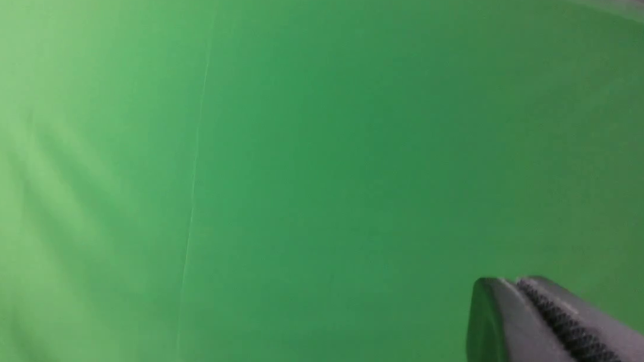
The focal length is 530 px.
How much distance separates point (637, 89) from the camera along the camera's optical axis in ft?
2.569

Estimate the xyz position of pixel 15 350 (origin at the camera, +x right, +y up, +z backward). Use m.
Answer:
(-0.320, -0.178, -0.551)

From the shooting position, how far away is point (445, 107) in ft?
2.279

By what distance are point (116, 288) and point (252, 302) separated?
0.151 m

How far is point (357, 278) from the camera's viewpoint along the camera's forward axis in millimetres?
652

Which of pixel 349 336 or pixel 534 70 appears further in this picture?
pixel 534 70

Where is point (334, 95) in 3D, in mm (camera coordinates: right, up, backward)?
(15, 106, -652)

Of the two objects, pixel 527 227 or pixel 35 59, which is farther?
pixel 527 227

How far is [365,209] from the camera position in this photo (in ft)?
2.158

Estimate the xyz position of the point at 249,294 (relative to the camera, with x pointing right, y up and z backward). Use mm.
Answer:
(-84, -131, -616)

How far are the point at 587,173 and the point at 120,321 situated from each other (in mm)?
637

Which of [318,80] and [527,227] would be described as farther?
[527,227]

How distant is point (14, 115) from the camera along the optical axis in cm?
55.3

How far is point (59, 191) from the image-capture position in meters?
0.563

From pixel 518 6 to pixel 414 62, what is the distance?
6.97 inches

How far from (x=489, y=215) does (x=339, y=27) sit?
0.312 m

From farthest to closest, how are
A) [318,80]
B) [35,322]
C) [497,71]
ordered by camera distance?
[497,71], [318,80], [35,322]

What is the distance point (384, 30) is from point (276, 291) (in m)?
0.350

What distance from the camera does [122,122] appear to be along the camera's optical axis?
1.907 ft

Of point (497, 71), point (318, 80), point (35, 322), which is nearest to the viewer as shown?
point (35, 322)

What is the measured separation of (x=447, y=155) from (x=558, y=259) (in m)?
0.219

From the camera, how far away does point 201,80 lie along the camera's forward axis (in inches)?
23.89

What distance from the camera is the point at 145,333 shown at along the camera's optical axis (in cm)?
58.4
